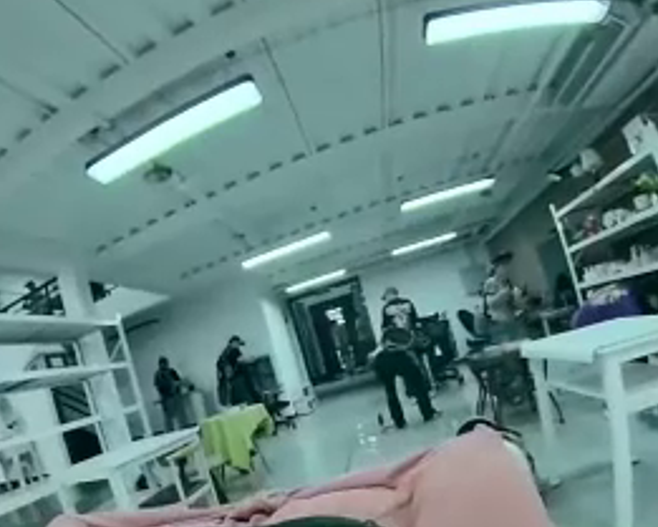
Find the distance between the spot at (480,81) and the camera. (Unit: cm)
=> The depth is 354.7 centimetres.
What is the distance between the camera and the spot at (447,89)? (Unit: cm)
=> Estimated at 355.0 centimetres.
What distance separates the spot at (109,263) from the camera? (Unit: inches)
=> It's 174.4 inches away.
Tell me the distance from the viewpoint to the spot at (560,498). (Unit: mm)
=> It's about 1644 millimetres away.
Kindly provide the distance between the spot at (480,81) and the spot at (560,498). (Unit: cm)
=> They're about 336.1 centimetres apart.
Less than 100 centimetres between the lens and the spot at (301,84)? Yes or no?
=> no
